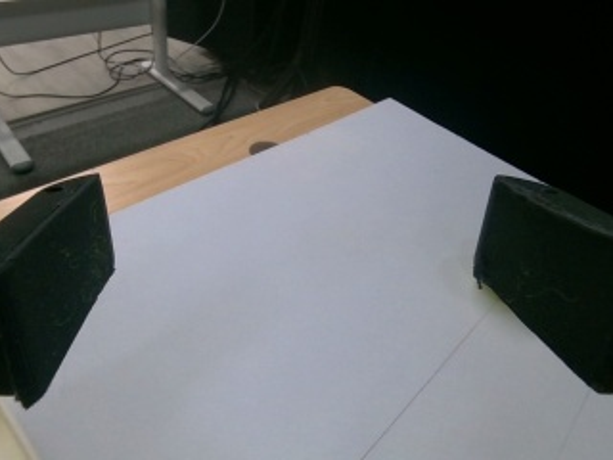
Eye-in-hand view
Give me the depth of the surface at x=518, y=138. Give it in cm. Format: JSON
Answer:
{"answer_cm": 117.6}
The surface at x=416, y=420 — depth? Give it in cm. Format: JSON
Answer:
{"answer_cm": 30.4}
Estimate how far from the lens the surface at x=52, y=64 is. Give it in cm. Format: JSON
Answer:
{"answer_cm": 190.5}
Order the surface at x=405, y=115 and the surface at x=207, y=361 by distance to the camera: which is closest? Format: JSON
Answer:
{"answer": "surface at x=207, y=361"}
